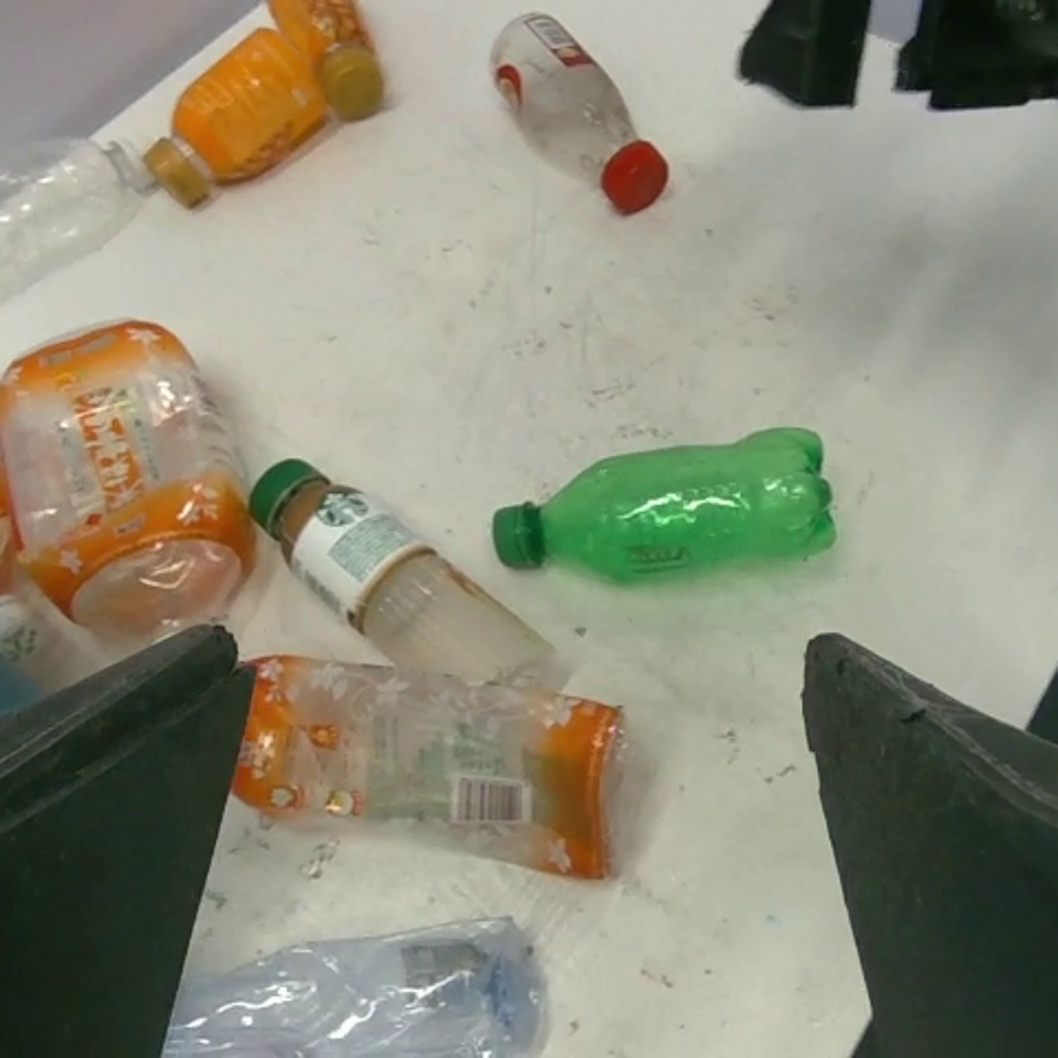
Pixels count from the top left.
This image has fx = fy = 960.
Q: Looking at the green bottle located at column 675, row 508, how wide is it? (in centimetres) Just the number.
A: 6
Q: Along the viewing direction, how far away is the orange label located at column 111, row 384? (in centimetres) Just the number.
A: 47
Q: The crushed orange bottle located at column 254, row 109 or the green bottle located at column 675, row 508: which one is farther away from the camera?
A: crushed orange bottle
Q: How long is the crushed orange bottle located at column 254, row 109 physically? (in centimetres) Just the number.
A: 12
